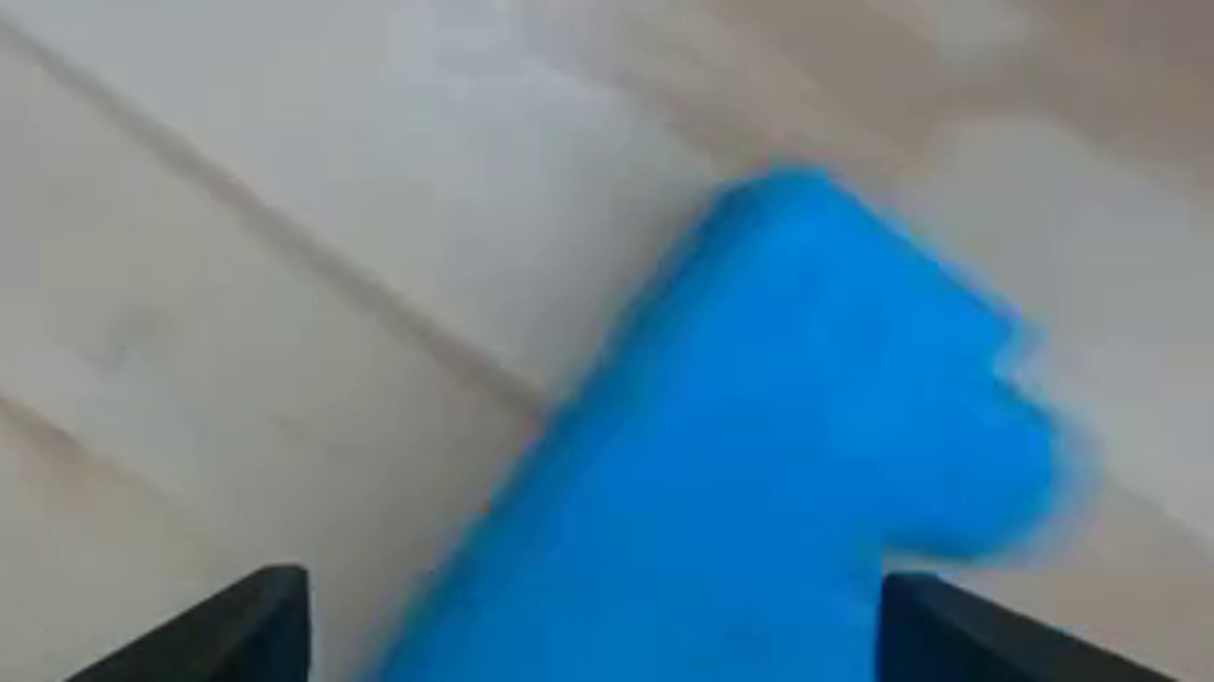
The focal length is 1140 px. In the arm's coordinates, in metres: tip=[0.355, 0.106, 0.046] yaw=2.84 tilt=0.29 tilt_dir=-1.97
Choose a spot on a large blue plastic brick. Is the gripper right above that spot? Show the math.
Large blue plastic brick: at (795, 431)
Spot straight below the gripper: (567, 556)
Gap right in the picture ≈ 0.029 m
Gap up in the picture ≈ 0.015 m
Picture right, in the arm's axes = (cos(yaw), sin(yaw)) = (cos(2.84), sin(2.84)) = (-0.955, 0.297)
Picture up, in the arm's axes = (-sin(yaw), cos(yaw)) = (-0.297, -0.955)
Move = gap right * picture right + gap up * picture up = 0.029 * (-0.955, 0.297) + 0.015 * (-0.297, -0.955) = (-0.032, -0.006) m
Goal = tip + move = (0.355, 0.106) + (-0.032, -0.006) = (0.323, 0.100) m
Distance to move = sqrt((-0.032)^2 + (-0.006)^2) = 0.033 m
Lined up (within 0.02 m)? 0.033 >= 0.02, so no
